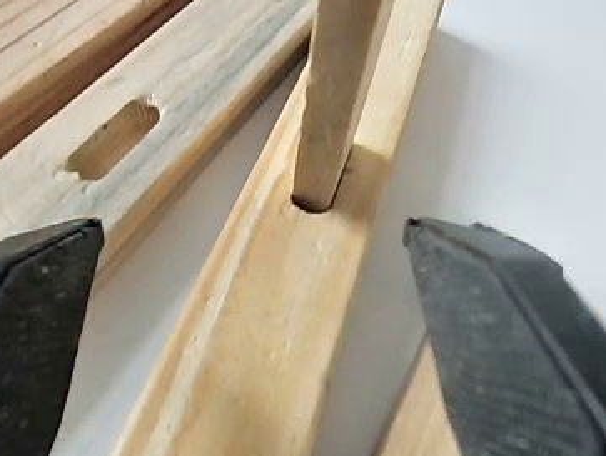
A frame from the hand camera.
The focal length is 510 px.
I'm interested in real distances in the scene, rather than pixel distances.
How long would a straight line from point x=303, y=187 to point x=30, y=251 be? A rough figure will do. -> 0.06 metres.
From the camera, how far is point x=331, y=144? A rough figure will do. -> 0.11 metres.
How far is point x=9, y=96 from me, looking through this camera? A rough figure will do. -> 0.12 metres.
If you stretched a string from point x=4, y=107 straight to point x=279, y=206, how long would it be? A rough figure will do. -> 0.07 metres.
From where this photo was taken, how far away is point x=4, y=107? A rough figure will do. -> 0.12 metres.
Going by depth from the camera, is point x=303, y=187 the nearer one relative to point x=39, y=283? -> Nope.
